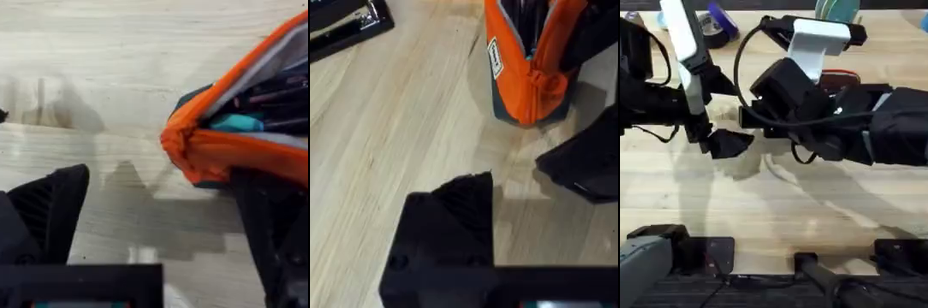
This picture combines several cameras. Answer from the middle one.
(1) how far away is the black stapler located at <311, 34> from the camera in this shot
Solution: about 39.0 cm
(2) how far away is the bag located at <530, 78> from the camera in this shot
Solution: about 25.0 cm
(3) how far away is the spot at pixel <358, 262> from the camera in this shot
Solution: about 33.1 cm
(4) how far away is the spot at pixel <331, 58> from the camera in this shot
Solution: about 40.0 cm
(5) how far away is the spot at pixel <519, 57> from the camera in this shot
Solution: about 25.0 cm
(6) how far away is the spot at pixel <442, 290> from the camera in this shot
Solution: about 9.6 cm
